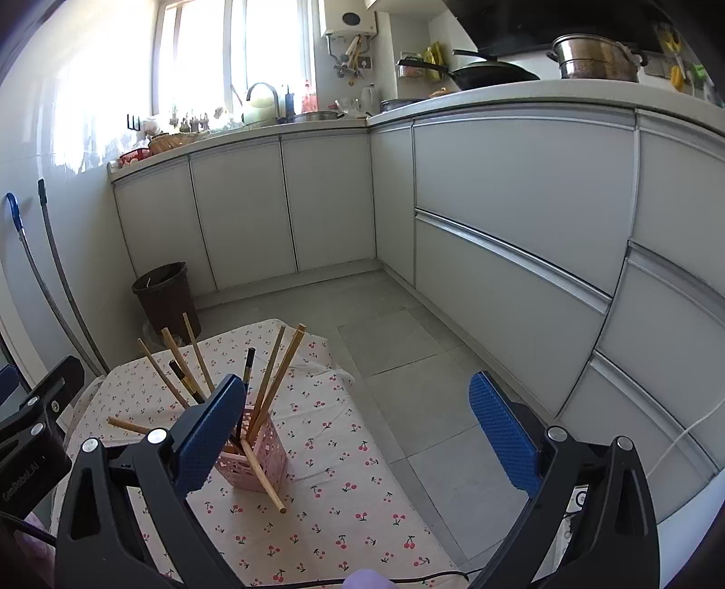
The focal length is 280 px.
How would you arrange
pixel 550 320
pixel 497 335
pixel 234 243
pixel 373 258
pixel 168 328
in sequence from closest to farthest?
pixel 550 320, pixel 497 335, pixel 168 328, pixel 234 243, pixel 373 258

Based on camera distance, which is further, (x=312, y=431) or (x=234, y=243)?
(x=234, y=243)

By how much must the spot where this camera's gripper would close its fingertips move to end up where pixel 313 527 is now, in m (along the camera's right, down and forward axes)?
(-0.052, 0.227, 0.111)

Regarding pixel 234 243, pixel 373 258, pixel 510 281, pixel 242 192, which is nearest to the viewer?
pixel 510 281

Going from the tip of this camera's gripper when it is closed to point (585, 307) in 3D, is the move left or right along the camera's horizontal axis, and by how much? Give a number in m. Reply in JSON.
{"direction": "right", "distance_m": 0.425}

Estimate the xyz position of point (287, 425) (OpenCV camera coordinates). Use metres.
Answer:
(-0.105, 0.188, 0.381)

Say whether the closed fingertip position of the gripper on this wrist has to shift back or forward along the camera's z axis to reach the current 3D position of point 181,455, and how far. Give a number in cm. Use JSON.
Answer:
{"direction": "back", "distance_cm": 7.1}

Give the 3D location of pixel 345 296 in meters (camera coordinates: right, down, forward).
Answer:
(-0.055, -0.017, 1.266)

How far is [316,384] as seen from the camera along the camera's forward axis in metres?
0.46

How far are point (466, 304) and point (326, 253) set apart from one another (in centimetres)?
74.4

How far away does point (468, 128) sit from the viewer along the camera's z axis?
56.5 centimetres

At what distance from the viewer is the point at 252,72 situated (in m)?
1.21

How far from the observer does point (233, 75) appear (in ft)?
3.87

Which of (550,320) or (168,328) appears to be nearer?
(550,320)

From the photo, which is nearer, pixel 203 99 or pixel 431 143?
pixel 431 143

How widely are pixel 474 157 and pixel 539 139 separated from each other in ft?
0.69

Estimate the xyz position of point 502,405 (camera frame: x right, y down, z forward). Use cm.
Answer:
(5.0, 3.7, 8.3)

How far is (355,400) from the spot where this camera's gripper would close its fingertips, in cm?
65.5

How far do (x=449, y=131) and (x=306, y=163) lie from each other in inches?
25.88

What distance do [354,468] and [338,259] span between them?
1118 millimetres

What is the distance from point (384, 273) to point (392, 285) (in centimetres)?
13.9

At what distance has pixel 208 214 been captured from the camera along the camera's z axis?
1029mm

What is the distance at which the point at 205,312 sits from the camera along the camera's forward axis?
1.21 m

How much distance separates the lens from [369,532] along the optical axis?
233 millimetres

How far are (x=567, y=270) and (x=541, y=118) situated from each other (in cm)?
30.0

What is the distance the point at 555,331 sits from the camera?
0.48 metres

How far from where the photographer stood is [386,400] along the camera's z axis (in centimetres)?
72.7
